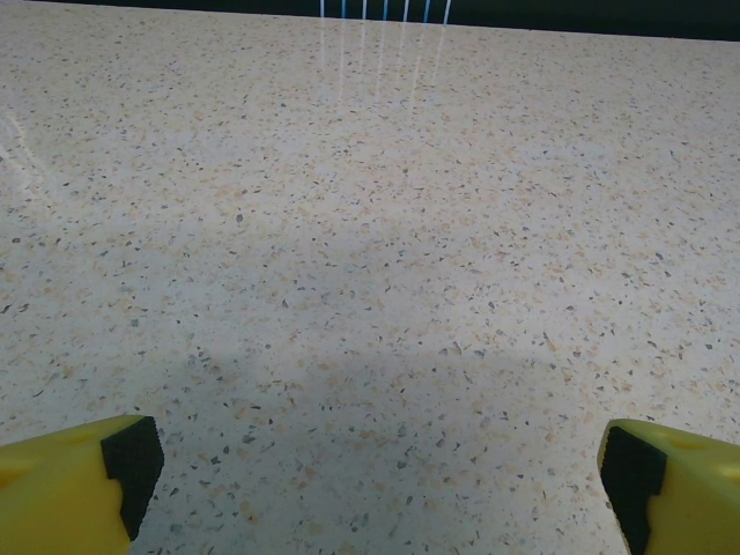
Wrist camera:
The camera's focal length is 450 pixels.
[request] Please verify whether the lens is less than 0.1 m from the spot at pixel (438, 355).
(a) Yes
(b) No
[reply] b
[request] Please verify whether the lens is less than 0.2 m from the table at (370, 174).
(a) No
(b) Yes
[reply] a
[request] Please verify whether the lens is less than 0.22 m from the spot at pixel (541, 452).
(a) Yes
(b) No
[reply] a
[request] Please verify whether the lens is less than 0.4 m from the spot at pixel (501, 390).
(a) No
(b) Yes
[reply] b
[request] Please verify whether the lens is less than 0.47 m from the spot at pixel (243, 305).
(a) No
(b) Yes
[reply] b
[request] Please verify whether the lens is less than 0.1 m from the spot at pixel (486, 275).
(a) Yes
(b) No
[reply] b
